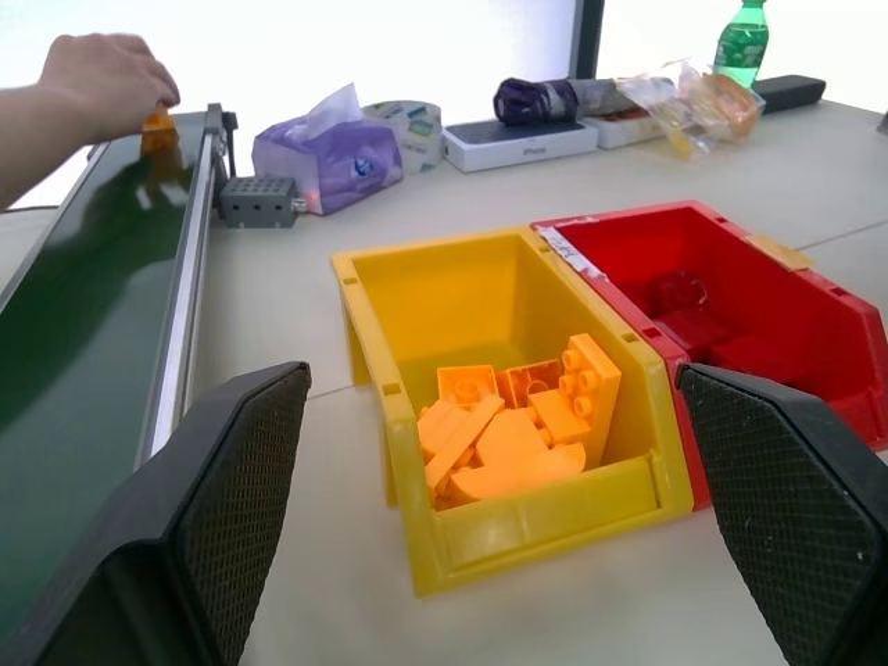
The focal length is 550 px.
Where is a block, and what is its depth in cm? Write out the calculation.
Location: (464, 385)
Edge pixels: (439, 388), (496, 385)
Apparent size = √((496 - 439)² + (388 - 385)²) = 57 px
Real size ≈ 3.0 cm
Depth = focal length × real size / apparent size = 550 × 3.0 / 57 = 28.9 cm
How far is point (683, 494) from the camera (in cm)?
22.3
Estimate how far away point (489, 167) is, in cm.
60.1
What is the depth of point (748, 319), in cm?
31.3
